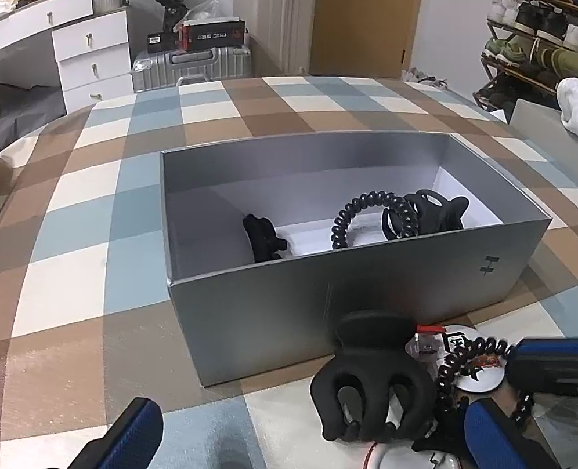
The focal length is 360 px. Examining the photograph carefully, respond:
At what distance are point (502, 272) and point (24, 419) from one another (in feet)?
0.827

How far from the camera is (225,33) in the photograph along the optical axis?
1239 millimetres

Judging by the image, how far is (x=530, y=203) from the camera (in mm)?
161

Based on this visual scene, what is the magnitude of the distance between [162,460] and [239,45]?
1.460 metres

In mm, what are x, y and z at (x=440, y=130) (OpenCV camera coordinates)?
(184, -136, 405)

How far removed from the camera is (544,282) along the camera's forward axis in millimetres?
206

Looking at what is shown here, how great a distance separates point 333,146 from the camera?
0.202 metres

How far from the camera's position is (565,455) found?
0.357 ft

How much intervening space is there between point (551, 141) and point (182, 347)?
0.539 meters

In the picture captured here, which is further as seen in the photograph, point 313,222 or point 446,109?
point 446,109

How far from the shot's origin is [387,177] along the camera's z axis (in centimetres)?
22.6

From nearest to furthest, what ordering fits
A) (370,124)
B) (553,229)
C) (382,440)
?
(382,440) → (553,229) → (370,124)

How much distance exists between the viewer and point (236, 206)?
205 mm

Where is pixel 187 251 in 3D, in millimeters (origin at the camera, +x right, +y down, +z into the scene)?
(-58, 9, 201)

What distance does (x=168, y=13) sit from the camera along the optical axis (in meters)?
1.490

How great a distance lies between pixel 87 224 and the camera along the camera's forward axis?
0.757 feet

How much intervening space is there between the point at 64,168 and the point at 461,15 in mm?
2220

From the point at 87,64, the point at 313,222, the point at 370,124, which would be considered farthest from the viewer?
the point at 87,64

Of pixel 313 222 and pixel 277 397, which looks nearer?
pixel 277 397

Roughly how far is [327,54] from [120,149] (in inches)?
81.42

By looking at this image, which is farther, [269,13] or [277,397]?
[269,13]

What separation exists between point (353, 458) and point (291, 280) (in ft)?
0.248

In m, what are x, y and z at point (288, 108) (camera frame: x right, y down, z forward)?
(-0.002, -0.153, 0.413)
